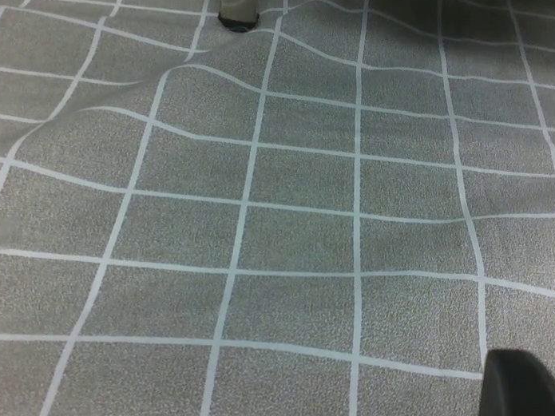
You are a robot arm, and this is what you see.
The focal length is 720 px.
Give me the range from the camera to the point at x=379, y=356. (in millimetres)
297

Compute the depth difference, the point at x=307, y=18 minus the point at x=160, y=248. (in millimetres)
152

Check whether the distance from the camera to the point at x=110, y=200 is below 700 millimeters. Return a boolean.
true

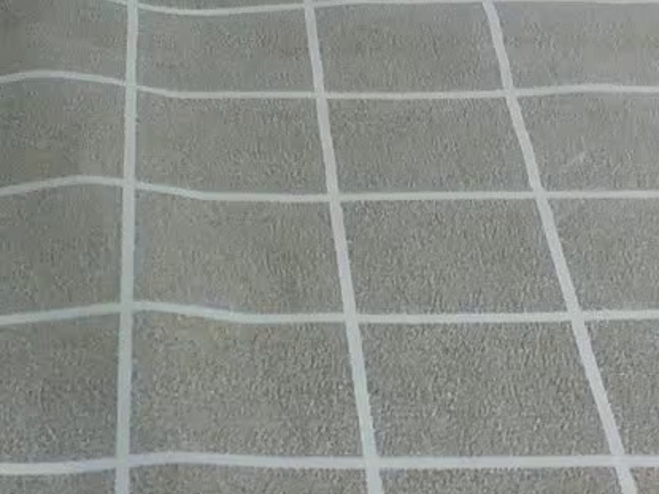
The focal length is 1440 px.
Give me the range from the camera to the point at x=454, y=26. (in millimetres)
398

Compute the depth difference, the point at x=326, y=124 minus the point at x=34, y=448. (in millimetres)
83

Check whether the distance from the camera to the point at x=393, y=421 is below 700 millimeters. Return a boolean.
true

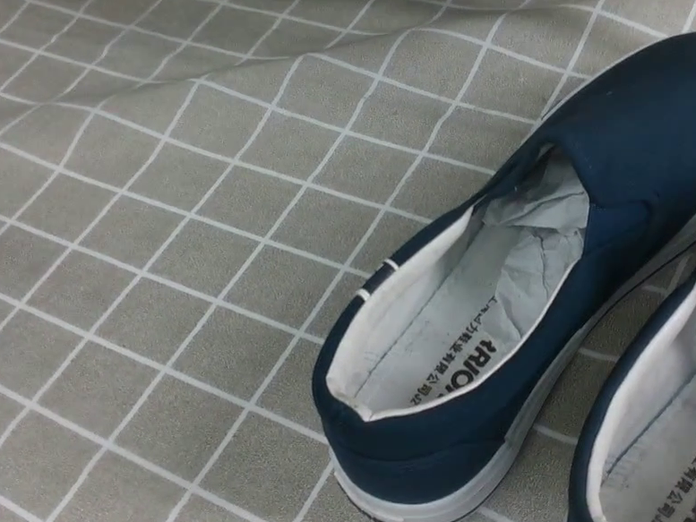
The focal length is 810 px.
Give me the range from the camera to the point at x=586, y=169. (in millimetres)
283

Compute the depth difference, the point at x=176, y=20 minus the point at x=553, y=190. (in millimetres)
265

Check whether the distance from the camera to the point at x=469, y=349 is below 600 millimeters. Return a boolean.
true

